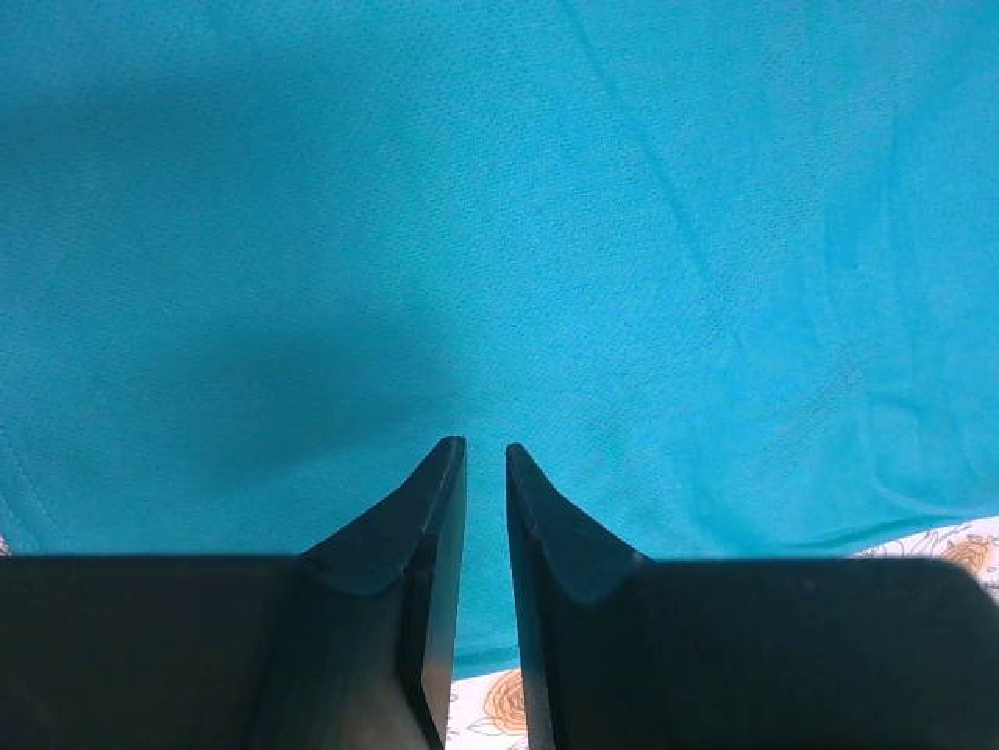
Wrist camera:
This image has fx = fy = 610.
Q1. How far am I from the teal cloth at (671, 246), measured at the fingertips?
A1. 7.9 cm

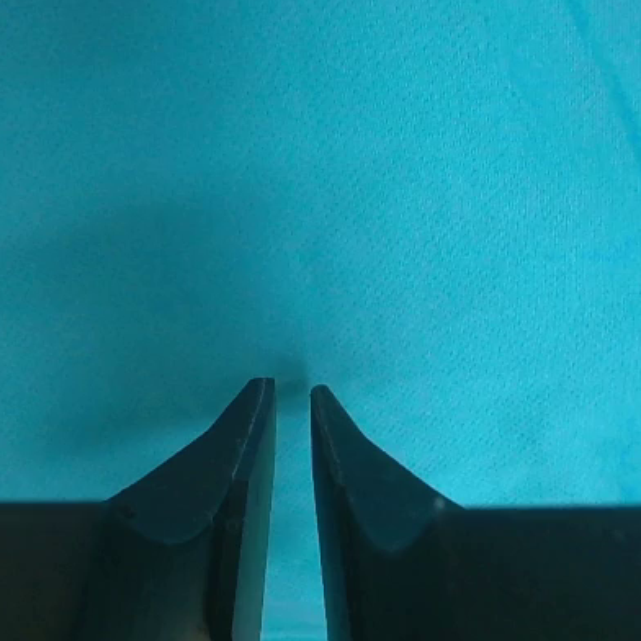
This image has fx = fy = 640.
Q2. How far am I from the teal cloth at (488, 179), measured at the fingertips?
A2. 6.5 cm

